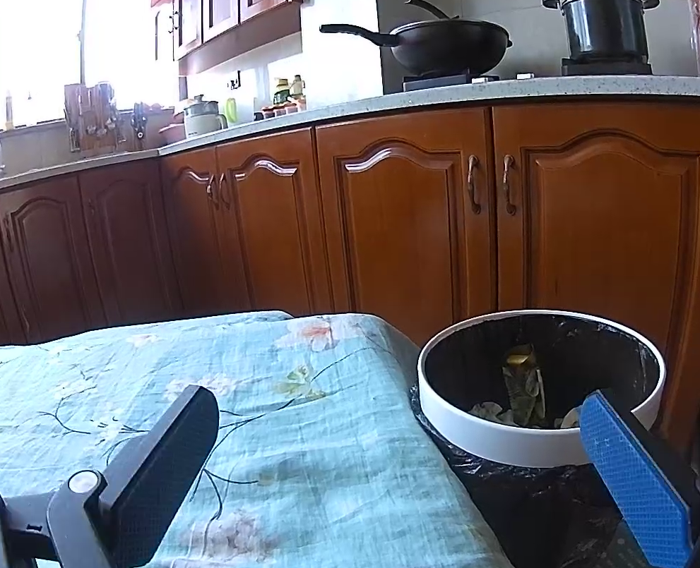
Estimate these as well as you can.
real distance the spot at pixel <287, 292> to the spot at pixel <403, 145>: 0.58 meters
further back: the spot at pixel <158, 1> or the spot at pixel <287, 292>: the spot at pixel <158, 1>
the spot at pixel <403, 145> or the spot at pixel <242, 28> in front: the spot at pixel <403, 145>
